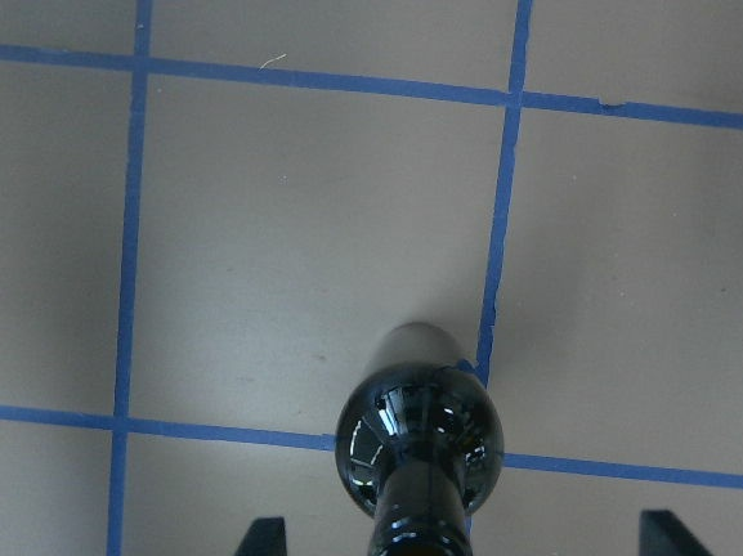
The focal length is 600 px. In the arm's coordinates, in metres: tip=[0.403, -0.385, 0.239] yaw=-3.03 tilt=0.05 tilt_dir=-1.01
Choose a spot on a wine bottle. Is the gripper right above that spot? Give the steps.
Wine bottle: pixel (412, 434)
Spot straight below the gripper: (456, 501)
Gap right in the picture ~ -0.015 m
Gap up in the picture ~ 0.007 m
Picture right, in the arm's axes = (cos(yaw), sin(yaw)) = (cos(-3.03), sin(-3.03)) = (-0.994, -0.111)
Picture up, in the arm's axes = (-sin(yaw), cos(yaw)) = (0.111, -0.994)
Move = gap right * picture right + gap up * picture up = -0.015 * (-0.994, -0.111) + 0.007 * (0.111, -0.994) = (0.016, -0.005) m
Target = tip + move = (0.403, -0.385) + (0.016, -0.005) = (0.419, -0.390) m
Distance to move = sqrt(0.016**2 + (-0.005)**2) = 0.017 m
Lined up (within 0.02 m)? 0.017 < 0.02, so yes
